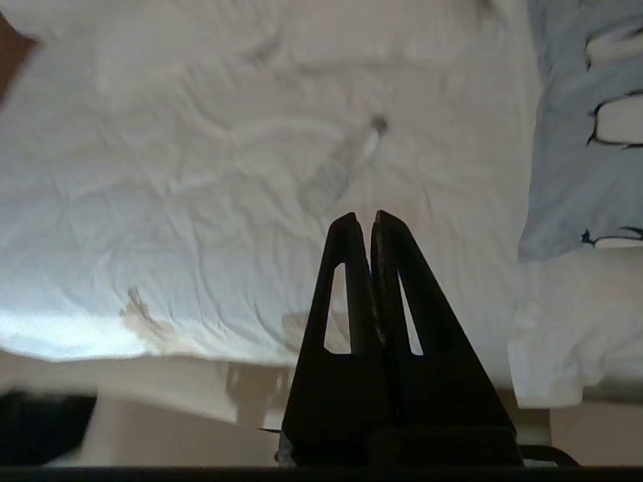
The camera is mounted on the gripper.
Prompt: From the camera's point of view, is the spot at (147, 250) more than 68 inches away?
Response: no

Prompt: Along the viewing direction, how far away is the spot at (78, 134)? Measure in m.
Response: 1.216 metres

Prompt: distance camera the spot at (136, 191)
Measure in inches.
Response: 40.2 inches

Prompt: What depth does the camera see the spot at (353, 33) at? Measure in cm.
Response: 89.6 centimetres

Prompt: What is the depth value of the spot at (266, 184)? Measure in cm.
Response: 88.9 centimetres

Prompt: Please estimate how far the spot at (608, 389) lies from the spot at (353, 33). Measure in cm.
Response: 78.5 centimetres

